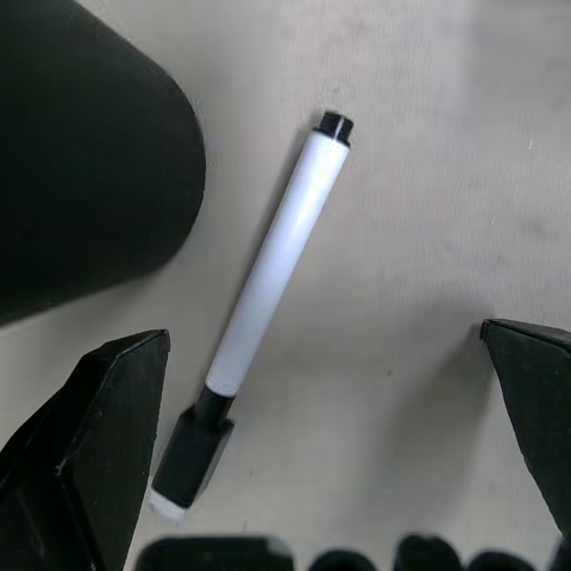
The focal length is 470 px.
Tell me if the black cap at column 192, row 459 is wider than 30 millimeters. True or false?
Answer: False
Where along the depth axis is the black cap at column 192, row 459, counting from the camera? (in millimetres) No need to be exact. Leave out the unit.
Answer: 121
